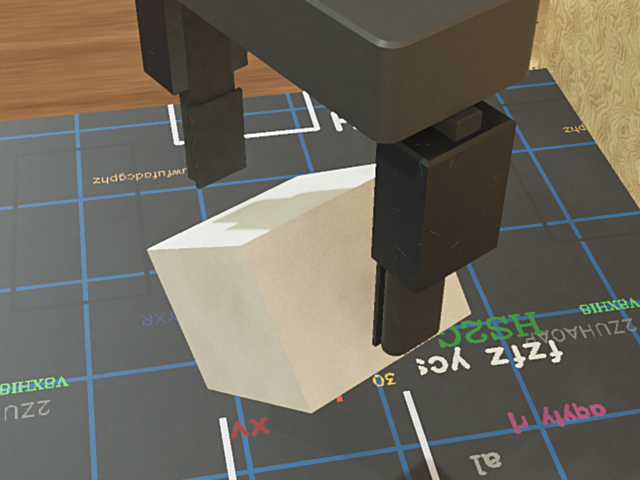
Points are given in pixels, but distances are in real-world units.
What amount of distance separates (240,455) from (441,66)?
21.4 centimetres

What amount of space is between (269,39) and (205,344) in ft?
0.452

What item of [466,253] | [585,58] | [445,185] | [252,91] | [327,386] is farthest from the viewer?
[252,91]

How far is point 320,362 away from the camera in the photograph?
1.043ft

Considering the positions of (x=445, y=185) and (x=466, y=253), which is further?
(x=466, y=253)

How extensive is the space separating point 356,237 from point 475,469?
125 mm

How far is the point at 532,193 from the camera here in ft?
1.725

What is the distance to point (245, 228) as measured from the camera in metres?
0.331

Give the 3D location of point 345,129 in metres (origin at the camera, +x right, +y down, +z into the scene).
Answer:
(0.014, -0.059, 0.563)

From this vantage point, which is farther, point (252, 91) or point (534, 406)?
point (252, 91)

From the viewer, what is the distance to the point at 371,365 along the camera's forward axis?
32.7cm

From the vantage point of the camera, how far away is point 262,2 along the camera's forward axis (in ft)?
0.836

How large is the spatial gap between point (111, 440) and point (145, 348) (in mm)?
49

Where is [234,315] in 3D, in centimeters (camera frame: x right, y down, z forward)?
(-2.7, 2.4, 33.2)

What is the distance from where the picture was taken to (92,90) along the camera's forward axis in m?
0.970

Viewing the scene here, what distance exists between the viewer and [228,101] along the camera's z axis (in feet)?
1.173

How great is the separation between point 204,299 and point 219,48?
0.083 metres

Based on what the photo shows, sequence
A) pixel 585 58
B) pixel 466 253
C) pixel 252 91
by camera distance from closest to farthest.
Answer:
1. pixel 466 253
2. pixel 585 58
3. pixel 252 91

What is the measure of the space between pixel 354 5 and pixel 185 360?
0.236m

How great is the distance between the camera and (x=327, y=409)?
42.1cm

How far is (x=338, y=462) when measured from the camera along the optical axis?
402 mm

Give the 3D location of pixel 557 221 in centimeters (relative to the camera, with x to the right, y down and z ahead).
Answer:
(11.5, -0.9, 51.0)

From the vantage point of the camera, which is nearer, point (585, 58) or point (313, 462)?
point (313, 462)
